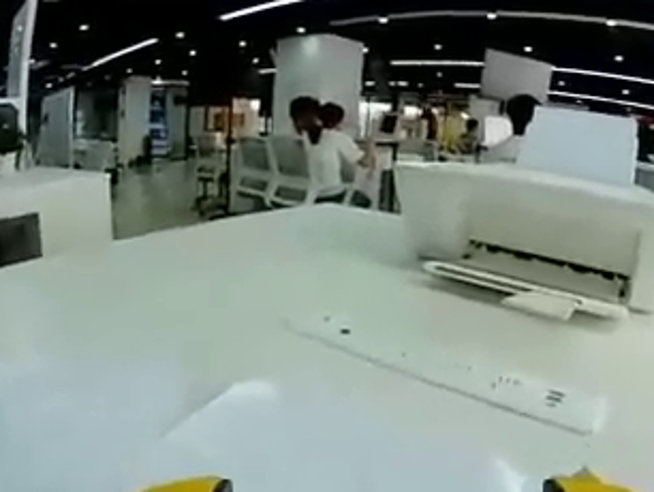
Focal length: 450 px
At which pixel can you see the printer, and how far away, in cm? If it isn't there, say 'skip'.
Answer: x=539, y=236, 57 centimetres
Is distance camera to the printing papers at x=65, y=469 smaller than 12 centimetres? Reply YES or NO. If it isn't there, say 'skip'.
Answer: NO
Please report the distance between the lens and the point at x=310, y=120. No need to be exact.
Answer: 320 centimetres
Does the photo show a white power strip? Reply YES or NO.
Answer: YES
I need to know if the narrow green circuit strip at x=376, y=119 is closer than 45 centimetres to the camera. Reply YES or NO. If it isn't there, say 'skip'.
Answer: skip
